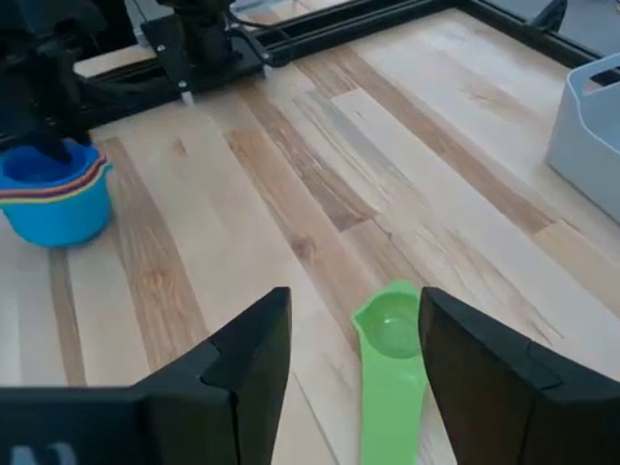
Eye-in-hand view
Say how far the point at <482, 438> is from the green cup seen at <389, 328>. (in centimetres) Leave out the unit. Answer: 21.7
Note to self: check how much farther the point at <543, 191> is from the camera than the green cup seen at <389, 328>. (in centimetres) Leave out the unit. Answer: 8.5
Tell me how far into the scene the point at <110, 337> sits, measured from the camera. (in centimetres) Leave out the unit. Answer: 31.8
Need depth of the point at <482, 438> from the camera. (in centimetres) Leave out the unit. Answer: 7.3
please estimate depth for the point at <160, 164>
(in centimetres) Leave out the unit. Answer: 44.2
